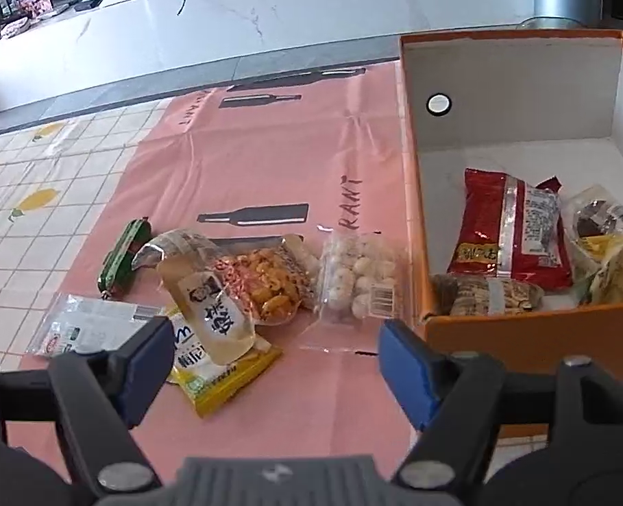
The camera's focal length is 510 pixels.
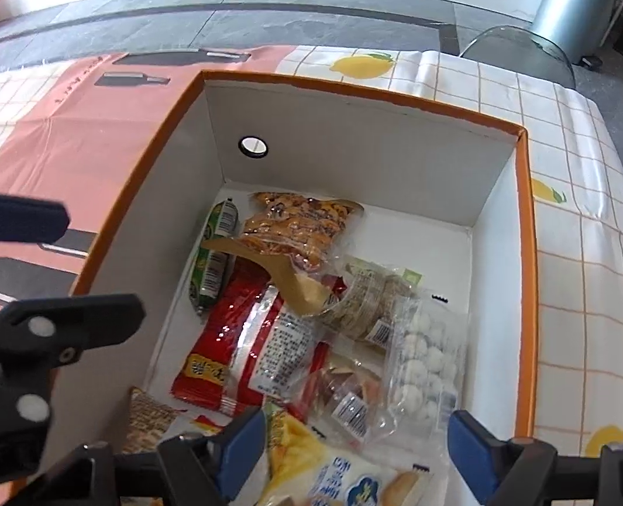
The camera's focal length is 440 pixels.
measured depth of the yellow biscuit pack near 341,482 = 0.19 meters.
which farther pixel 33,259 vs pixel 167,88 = Pixel 167,88.
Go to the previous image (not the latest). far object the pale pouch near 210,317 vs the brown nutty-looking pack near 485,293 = The pale pouch.
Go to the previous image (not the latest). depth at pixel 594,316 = 0.19 meters.
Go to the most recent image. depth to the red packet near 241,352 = 0.27 meters.
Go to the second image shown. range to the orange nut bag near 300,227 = 0.31 meters.
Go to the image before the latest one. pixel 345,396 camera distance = 0.31 meters.
